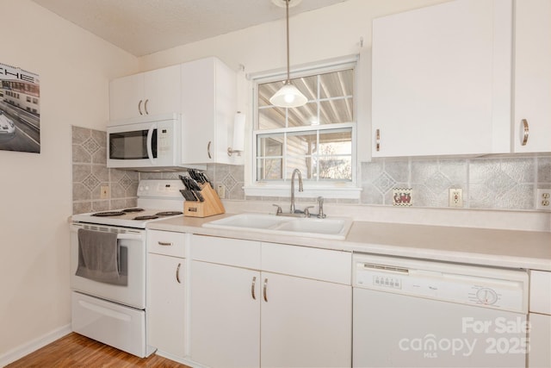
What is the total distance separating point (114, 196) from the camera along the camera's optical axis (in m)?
2.36

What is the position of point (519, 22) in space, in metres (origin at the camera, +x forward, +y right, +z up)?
(1.17, 1.15, 0.76)

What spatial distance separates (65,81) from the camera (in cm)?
197

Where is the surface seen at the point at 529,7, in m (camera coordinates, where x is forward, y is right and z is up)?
(1.16, 1.18, 0.82)

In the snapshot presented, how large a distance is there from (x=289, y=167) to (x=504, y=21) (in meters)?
1.51

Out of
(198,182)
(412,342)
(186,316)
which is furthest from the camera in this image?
(198,182)

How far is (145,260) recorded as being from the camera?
5.52 ft

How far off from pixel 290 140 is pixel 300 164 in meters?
0.22

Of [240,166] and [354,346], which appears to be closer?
[354,346]

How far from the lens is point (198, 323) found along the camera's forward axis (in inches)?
61.6

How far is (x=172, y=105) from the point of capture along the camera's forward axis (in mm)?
2061

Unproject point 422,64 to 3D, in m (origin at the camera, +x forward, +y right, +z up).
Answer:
(1.33, 0.78, 0.64)

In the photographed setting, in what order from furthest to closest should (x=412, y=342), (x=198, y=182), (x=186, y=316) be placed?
(x=198, y=182)
(x=186, y=316)
(x=412, y=342)

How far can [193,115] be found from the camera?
199 centimetres

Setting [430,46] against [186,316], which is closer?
[430,46]

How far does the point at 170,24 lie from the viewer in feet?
6.79

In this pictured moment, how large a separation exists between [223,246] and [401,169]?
51.1 inches

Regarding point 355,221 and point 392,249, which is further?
point 355,221

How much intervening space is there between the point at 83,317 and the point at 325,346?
186cm

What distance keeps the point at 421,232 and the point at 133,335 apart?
1979mm

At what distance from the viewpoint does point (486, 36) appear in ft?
4.01

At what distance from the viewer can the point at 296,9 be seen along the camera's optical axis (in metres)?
1.91

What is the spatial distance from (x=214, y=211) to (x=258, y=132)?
784 mm
